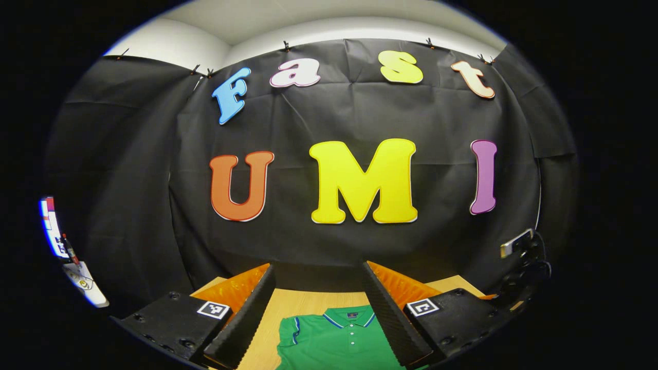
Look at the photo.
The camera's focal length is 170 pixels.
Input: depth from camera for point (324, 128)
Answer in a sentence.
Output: Point (324, 128) has a depth from the camera of 50.8 cm.
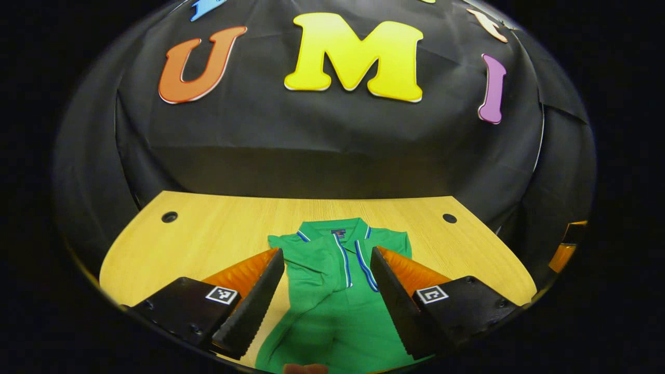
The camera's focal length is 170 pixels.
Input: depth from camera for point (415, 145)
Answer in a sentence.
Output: Point (415, 145) has a depth from the camera of 39.7 cm.
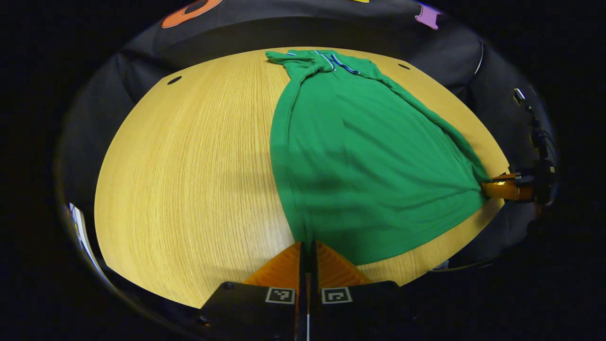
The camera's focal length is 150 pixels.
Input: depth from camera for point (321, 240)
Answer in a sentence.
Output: Point (321, 240) has a depth from the camera of 14.3 cm.
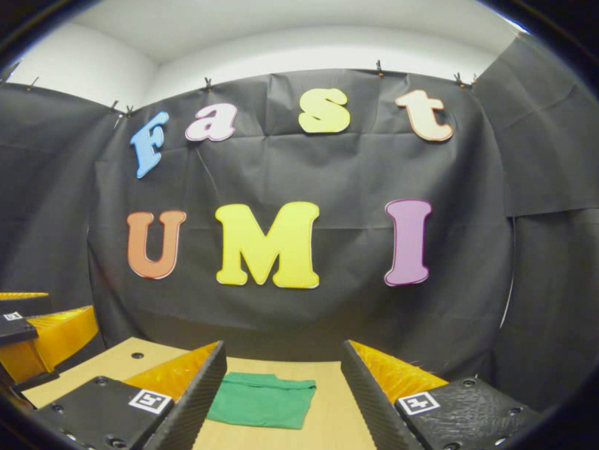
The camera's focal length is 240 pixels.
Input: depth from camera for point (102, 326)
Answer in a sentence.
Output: Point (102, 326) has a depth from the camera of 73.0 cm.
